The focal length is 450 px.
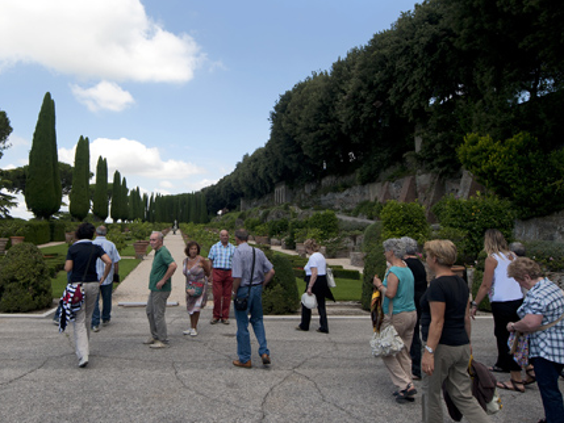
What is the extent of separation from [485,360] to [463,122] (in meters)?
25.5

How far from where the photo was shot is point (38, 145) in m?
30.6

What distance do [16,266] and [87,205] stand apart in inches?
1328

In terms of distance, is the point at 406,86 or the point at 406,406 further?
the point at 406,86

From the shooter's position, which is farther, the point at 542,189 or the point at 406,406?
the point at 542,189

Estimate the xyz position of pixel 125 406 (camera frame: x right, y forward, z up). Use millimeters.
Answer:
(-1422, 4036, -1745)

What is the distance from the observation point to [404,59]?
32.4m

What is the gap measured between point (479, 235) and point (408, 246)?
12720 mm

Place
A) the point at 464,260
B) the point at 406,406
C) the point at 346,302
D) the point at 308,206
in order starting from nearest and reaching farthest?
the point at 406,406
the point at 346,302
the point at 464,260
the point at 308,206

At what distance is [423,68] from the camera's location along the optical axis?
31249mm

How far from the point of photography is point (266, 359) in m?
5.55

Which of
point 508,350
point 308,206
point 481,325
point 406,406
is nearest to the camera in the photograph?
point 406,406

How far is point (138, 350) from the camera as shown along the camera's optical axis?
6.10 m

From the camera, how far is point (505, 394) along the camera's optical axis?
532cm

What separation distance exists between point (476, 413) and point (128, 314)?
23.4 ft

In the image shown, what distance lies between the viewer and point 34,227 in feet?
83.7

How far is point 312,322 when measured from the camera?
352 inches

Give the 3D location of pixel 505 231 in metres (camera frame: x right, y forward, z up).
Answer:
(7.85, 18.18, -0.64)

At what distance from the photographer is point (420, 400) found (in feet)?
16.1

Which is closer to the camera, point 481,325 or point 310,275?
point 310,275

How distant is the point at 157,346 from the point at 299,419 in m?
2.86

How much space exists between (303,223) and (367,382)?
78.3 ft

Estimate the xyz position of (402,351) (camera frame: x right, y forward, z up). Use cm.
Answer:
(115, 492, -137)
